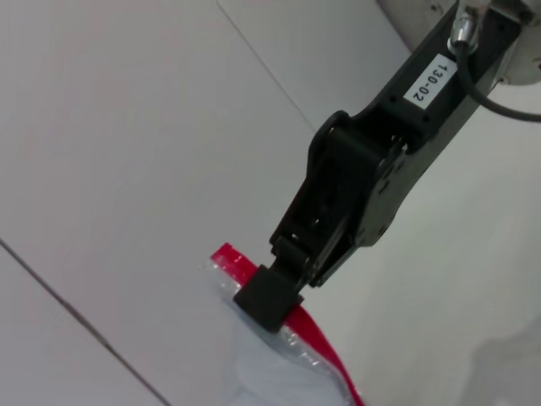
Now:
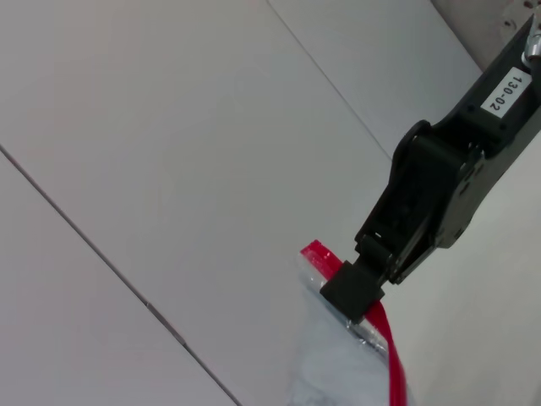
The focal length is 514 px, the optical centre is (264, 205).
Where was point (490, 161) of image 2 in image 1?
[411, 156]
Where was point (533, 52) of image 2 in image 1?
[459, 37]
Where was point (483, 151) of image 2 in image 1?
[405, 145]
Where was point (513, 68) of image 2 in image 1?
[438, 55]
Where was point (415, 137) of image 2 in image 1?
[332, 129]
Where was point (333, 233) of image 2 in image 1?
[267, 226]
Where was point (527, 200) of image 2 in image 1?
[454, 193]
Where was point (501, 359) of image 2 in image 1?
[427, 352]
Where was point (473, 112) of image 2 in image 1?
[395, 102]
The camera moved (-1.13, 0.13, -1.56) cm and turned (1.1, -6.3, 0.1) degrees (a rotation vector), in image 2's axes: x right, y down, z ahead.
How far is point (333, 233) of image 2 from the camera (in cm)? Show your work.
Match in image 1: (267, 226)
Lens distortion: small
Without the rotation = (267, 226) rotated by (-1.1, 6.3, -0.1) degrees = (324, 236)
Parallax in x = 324 - 333 = -9 px, too small to triangulate
Estimated depth ≈ 54.1 cm
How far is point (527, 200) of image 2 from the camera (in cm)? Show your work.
Match in image 1: (454, 193)
Lens distortion: small
Without the rotation = (454, 193) rotated by (-1.1, 6.3, -0.1) degrees = (521, 202)
Parallax in x = 521 - 527 = -6 px, too small to triangulate
Estimated depth ≈ 48.5 cm
